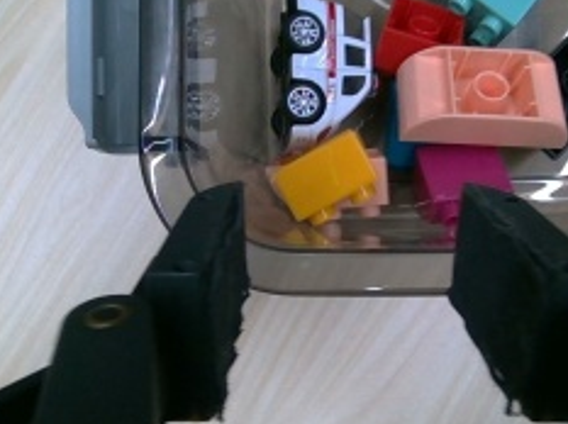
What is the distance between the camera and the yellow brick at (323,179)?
20.3 cm
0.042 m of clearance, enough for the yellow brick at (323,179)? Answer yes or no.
yes
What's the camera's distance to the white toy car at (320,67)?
20.7 cm
